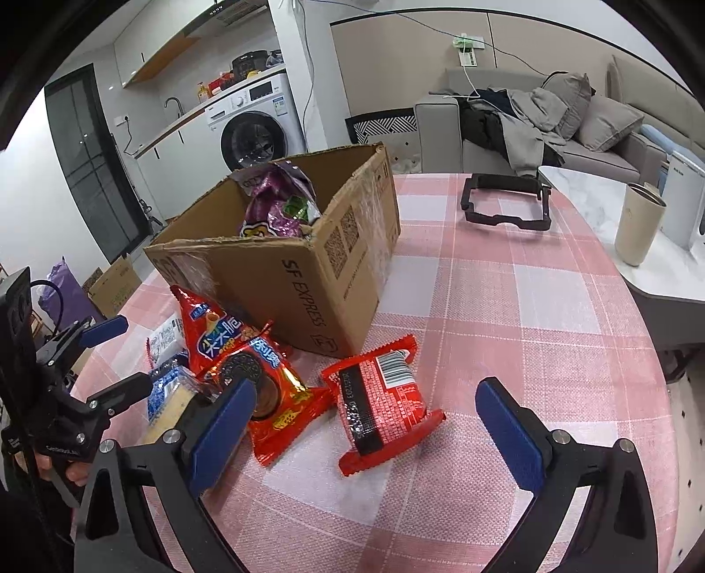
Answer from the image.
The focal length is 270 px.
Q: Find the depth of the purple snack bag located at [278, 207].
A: About 6.6 inches.
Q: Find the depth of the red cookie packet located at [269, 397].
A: Its depth is about 6.5 inches.
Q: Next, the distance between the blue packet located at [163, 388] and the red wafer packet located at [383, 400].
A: They're about 7.7 inches apart.
